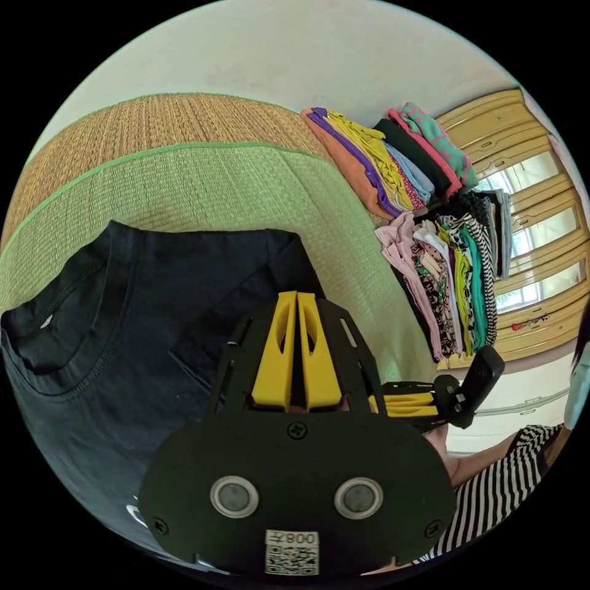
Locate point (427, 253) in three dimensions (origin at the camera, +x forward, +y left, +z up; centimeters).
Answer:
(35.4, -32.8, 12.0)

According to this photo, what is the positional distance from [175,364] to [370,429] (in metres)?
0.149

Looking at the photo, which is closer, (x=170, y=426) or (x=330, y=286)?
(x=170, y=426)

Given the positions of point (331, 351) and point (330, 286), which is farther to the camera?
point (330, 286)

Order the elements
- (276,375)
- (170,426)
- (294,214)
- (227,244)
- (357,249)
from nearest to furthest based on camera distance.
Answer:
1. (276,375)
2. (170,426)
3. (227,244)
4. (294,214)
5. (357,249)

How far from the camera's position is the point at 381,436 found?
43 mm

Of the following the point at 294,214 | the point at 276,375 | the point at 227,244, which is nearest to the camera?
the point at 276,375

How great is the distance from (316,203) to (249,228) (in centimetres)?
14.9

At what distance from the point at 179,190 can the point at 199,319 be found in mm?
155

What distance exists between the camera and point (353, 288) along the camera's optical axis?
27.7 cm

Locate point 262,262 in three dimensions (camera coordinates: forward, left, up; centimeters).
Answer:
(18.7, 3.8, 4.2)

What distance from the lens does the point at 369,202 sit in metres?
0.361

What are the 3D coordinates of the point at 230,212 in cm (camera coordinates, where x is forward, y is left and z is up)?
(18.4, 8.0, 10.7)

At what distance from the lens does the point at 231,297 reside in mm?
163

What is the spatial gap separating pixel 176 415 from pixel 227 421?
11.8cm

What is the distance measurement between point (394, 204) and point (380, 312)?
311mm

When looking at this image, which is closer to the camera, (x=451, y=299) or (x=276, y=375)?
(x=276, y=375)

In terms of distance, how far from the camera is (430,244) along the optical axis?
13.85 inches

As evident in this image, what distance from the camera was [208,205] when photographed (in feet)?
0.554

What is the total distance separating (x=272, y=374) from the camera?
2.76 inches

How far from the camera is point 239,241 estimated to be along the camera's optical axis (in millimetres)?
176

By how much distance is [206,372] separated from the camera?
0.440 feet

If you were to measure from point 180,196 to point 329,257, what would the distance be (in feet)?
0.727
